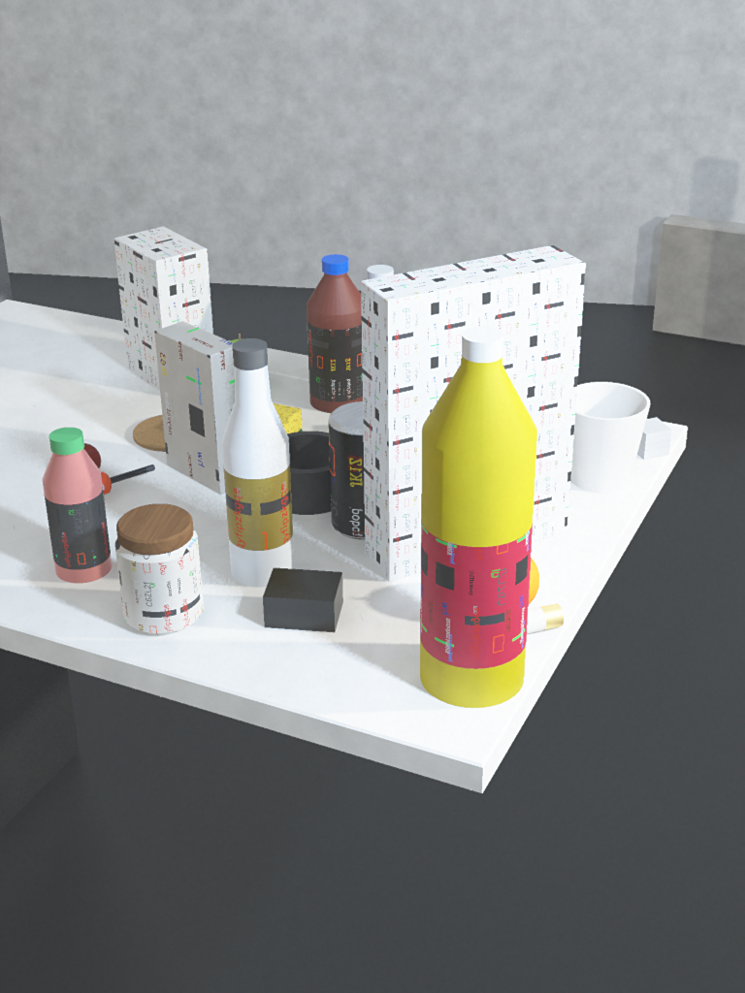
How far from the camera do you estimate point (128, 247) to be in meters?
1.618

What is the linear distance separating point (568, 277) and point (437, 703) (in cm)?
39.3

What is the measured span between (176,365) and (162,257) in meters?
0.212

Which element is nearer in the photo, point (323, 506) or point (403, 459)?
point (403, 459)

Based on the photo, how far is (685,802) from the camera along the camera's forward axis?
221.8cm

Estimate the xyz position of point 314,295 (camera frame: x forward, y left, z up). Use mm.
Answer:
(1568, 64, 225)

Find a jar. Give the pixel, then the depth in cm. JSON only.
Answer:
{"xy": [158, 568], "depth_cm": 119.8}

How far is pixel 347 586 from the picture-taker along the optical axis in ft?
4.275

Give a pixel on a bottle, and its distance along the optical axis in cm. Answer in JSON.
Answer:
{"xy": [76, 510], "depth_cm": 127.4}

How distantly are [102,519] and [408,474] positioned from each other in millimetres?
288

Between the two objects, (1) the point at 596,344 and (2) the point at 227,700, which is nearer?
(2) the point at 227,700

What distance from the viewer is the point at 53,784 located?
2270 millimetres

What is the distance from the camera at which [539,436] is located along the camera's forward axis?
1.310 m

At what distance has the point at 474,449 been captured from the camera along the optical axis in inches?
40.52

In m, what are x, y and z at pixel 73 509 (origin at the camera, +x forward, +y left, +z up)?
(1.273, 0.271, -0.012)

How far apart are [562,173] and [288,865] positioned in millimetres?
2359

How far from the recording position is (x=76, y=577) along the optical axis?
1309mm

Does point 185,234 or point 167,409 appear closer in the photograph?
point 167,409

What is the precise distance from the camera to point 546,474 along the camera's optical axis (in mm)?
1335
